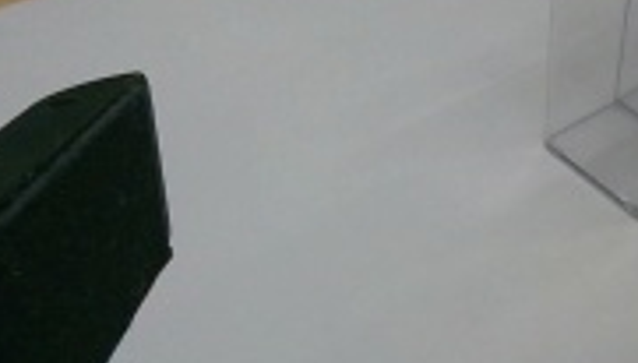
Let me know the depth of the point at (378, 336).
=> Depth: 24.6 centimetres.
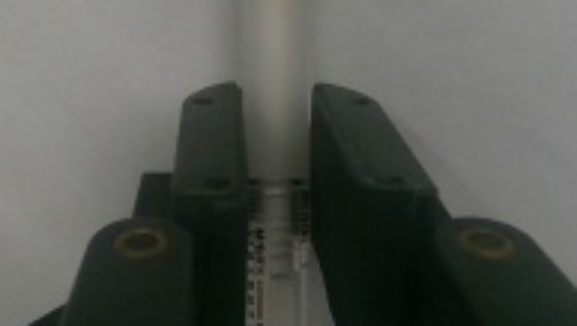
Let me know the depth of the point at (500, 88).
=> Depth: 12.0 centimetres.
